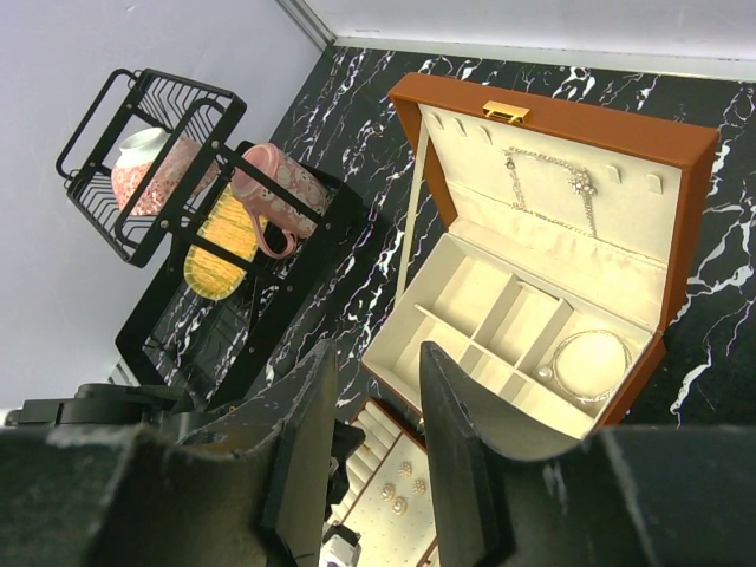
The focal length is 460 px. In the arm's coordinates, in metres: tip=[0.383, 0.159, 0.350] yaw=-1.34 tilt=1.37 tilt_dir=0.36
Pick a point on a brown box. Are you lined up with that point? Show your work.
Brown box: pixel (571, 201)
Going straight down, the gripper lands at: (580, 453)
Gap right in the image ≈ 0.050 m
Gap up in the image ≈ 0.161 m
Image right, in the arm's axes = (cos(yaw), sin(yaw)) = (cos(-1.34), sin(-1.34)) = (0.229, -0.973)
Image up, in the arm's axes = (-sin(yaw), cos(yaw)) = (0.973, 0.229)
Move = gap right · image right + gap up · image up = 0.050 · (0.229, -0.973) + 0.161 · (0.973, 0.229) = (0.168, -0.012) m
Goal = tip + move = (0.383, 0.159) + (0.168, -0.012) = (0.551, 0.147) m
Length of the move = √(0.168² + (-0.012)²) = 0.168 m
Lined up (within 0.02 m)? 0.168 ≥ 0.02, so no
